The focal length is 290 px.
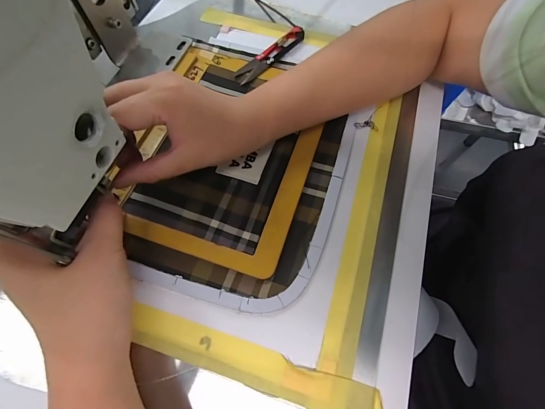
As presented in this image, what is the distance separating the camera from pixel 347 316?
0.703ft

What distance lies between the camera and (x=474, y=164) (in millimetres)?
1190

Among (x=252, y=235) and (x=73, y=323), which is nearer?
(x=73, y=323)

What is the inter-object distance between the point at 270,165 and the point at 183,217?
88 mm

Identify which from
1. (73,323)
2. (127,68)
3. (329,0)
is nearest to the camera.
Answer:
(73,323)

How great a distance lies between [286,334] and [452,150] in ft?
4.182

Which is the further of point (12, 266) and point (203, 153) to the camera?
point (203, 153)

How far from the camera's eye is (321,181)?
26.2cm

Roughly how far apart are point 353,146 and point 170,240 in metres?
0.186

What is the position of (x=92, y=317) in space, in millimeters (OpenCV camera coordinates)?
(-100, 62, 167)

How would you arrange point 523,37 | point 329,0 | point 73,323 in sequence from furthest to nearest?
point 329,0 → point 523,37 → point 73,323

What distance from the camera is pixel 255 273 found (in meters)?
0.226

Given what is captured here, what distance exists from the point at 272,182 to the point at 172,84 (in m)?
0.112

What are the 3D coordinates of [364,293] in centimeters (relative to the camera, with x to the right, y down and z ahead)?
(7.0, 6.8, 22.3)

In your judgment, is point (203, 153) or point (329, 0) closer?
point (203, 153)

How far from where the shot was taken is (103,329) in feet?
0.556

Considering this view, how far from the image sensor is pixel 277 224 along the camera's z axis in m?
0.241

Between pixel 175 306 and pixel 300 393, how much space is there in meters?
0.106

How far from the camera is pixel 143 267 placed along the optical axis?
0.233m

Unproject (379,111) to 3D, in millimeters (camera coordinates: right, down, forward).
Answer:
(107, -93, 285)

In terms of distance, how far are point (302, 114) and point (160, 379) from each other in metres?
0.222

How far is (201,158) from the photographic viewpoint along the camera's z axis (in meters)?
0.222

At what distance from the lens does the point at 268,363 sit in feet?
0.672
